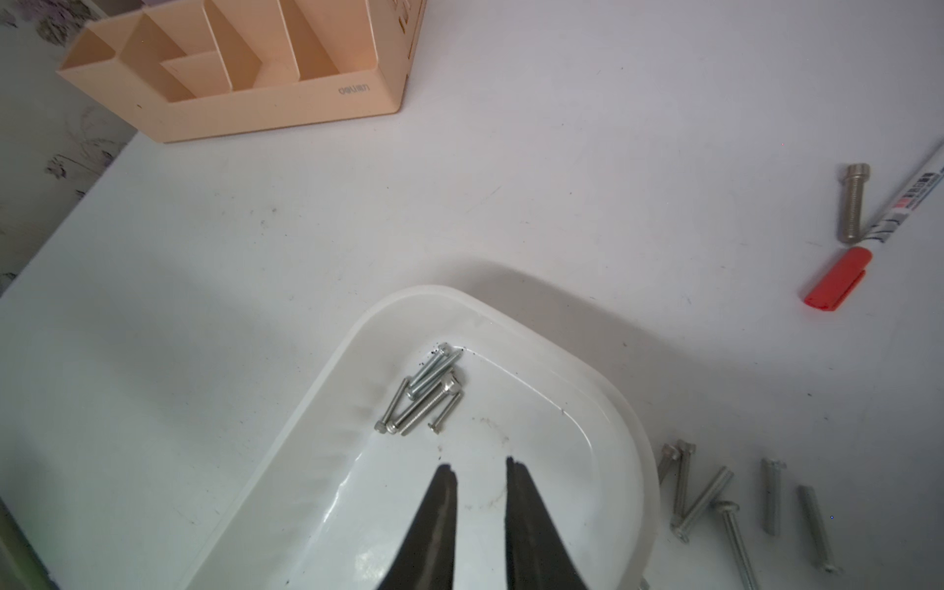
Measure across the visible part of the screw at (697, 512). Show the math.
Actual size ≈ 4.3 cm
Edges: (677, 536), (733, 472)
Size in pixels = √((733 - 677)² + (536 - 472)²) = 85 px
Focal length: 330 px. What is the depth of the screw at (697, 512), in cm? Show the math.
Distance = focal length · actual size / size in pixels = 330 · 4.3 / 85 = 16.7 cm
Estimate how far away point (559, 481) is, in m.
0.188
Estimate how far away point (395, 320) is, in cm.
20.3
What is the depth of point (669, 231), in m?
0.226
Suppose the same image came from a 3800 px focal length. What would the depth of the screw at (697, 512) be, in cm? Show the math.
Distance = focal length · actual size / size in pixels = 3800 · 4.3 / 85 = 192.2 cm
